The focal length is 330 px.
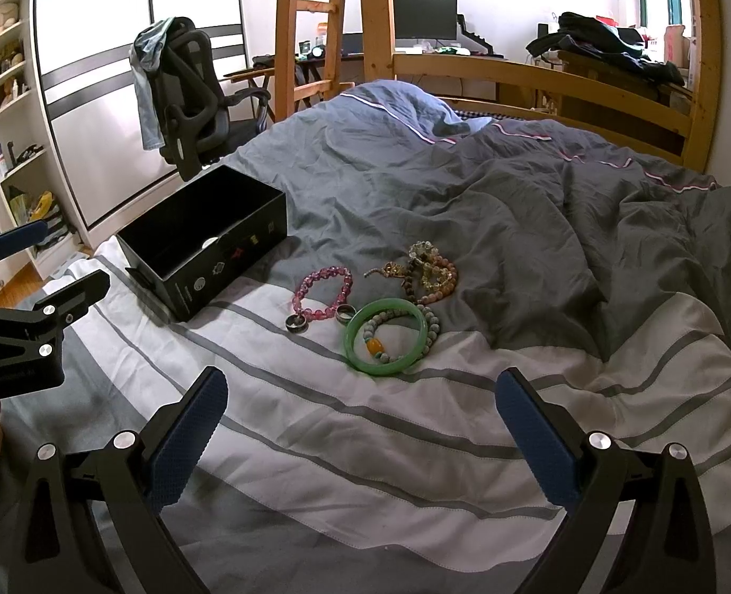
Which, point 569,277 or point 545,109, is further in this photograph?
point 545,109

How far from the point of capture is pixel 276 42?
2.052 feet

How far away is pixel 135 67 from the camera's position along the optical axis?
0.889m

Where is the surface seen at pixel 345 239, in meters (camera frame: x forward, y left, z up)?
(0.376, 0.023, 0.067)

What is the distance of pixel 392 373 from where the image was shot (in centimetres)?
26.0

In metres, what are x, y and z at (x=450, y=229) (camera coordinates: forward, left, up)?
(0.366, -0.099, 0.077)

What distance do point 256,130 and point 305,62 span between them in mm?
565

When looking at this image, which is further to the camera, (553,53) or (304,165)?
(553,53)

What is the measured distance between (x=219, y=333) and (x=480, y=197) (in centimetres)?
35.3

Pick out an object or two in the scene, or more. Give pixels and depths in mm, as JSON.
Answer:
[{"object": "striped white sheet", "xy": [363, 443], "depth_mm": 208}, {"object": "grey duvet", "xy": [469, 194], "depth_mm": 421}]

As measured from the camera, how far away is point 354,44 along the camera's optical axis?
1.649m

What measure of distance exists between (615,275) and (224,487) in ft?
1.226

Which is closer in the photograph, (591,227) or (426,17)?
(591,227)

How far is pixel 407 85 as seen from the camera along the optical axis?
0.674 meters

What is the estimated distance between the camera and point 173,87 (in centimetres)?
110.9

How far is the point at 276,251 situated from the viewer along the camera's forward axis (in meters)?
0.367

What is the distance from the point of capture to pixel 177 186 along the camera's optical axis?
199.7 cm

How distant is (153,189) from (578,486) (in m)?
2.446
